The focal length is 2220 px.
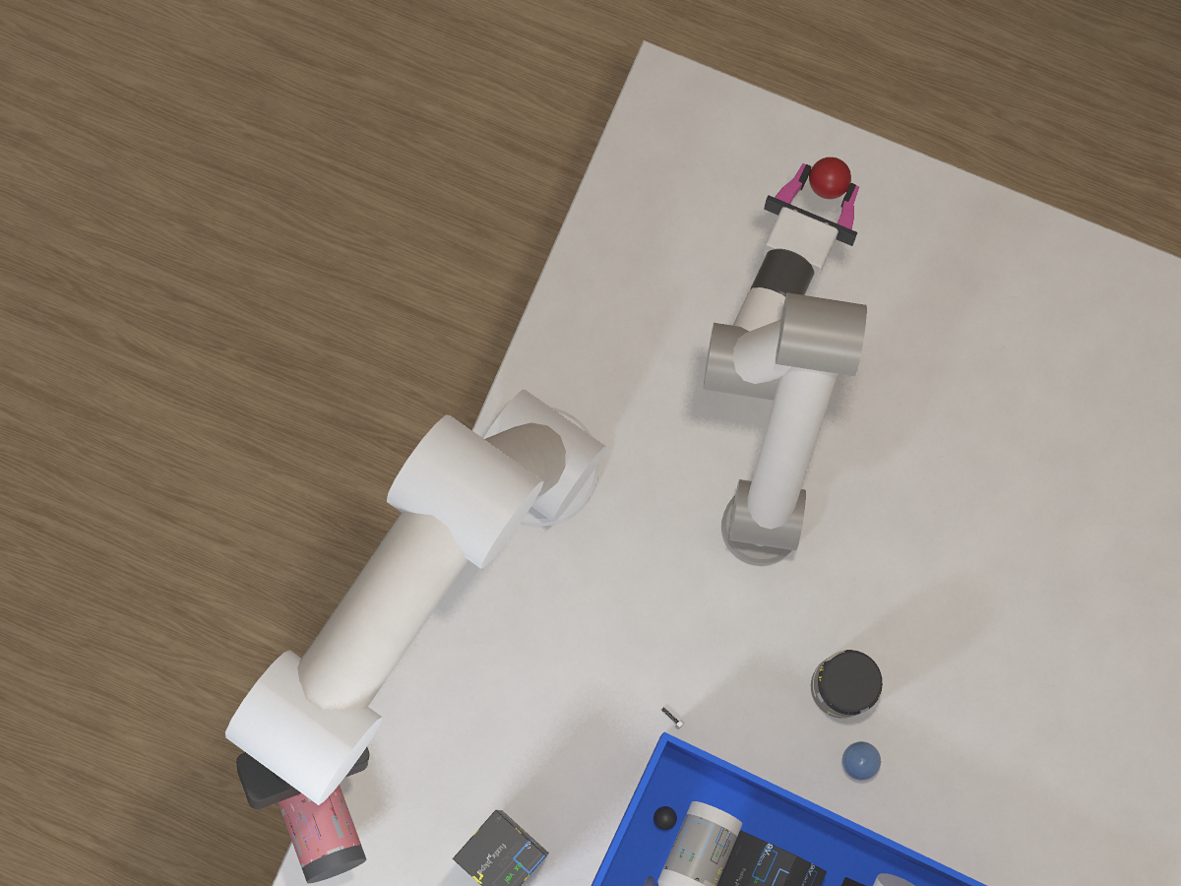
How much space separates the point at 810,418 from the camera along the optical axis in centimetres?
213.7

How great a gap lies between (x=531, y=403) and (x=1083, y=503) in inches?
25.28

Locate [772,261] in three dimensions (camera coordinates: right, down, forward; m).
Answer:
(0.179, -0.179, 2.190)

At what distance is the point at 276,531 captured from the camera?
3.312 meters

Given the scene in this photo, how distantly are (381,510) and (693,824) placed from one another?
1116 mm

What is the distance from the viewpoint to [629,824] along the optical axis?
245.2cm

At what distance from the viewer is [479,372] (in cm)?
335.3

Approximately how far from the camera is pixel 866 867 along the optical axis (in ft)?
8.022

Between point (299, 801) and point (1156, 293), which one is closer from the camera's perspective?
point (299, 801)

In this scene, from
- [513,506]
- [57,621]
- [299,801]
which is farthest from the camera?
[57,621]

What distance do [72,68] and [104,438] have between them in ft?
1.921

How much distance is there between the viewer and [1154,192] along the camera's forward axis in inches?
133.99

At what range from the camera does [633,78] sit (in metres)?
2.599

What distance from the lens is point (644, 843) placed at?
2449mm

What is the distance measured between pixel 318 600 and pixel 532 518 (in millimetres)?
898

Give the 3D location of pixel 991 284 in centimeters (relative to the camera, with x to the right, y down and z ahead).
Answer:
(46.3, -18.3, 255.9)

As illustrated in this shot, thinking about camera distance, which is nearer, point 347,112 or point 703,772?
point 703,772
